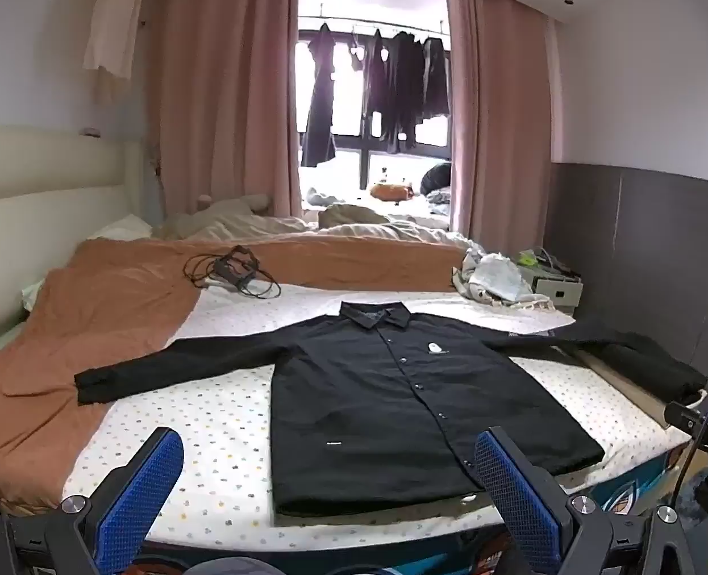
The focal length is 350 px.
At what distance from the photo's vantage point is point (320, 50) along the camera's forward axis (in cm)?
201.3

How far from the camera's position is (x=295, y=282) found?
1158 mm

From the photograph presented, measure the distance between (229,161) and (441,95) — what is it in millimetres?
1534

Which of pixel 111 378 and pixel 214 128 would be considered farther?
pixel 214 128

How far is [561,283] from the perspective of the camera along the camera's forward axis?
5.855ft

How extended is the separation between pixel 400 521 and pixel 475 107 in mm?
2124

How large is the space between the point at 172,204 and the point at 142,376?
1.548 m

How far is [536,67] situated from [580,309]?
1.672 metres

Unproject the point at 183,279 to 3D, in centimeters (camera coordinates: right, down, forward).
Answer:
(-52.9, -3.4, 100.1)

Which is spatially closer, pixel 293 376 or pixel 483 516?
pixel 483 516

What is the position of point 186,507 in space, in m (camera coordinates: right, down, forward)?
(-0.185, 0.242, 0.299)

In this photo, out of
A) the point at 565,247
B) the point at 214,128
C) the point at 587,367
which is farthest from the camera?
the point at 565,247

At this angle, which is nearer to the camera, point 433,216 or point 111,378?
point 111,378

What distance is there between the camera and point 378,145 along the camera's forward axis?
278.0cm

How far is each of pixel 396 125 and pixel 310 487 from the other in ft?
7.856

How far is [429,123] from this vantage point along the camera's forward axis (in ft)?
8.953

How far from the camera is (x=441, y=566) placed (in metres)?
0.374

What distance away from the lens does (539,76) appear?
1863mm

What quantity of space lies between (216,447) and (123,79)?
177.7 cm

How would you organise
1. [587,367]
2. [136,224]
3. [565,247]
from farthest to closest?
[565,247] → [136,224] → [587,367]

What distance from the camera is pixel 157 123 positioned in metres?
1.612

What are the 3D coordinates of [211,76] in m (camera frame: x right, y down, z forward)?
(-0.764, -1.228, 1.603)

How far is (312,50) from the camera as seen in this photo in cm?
203.2
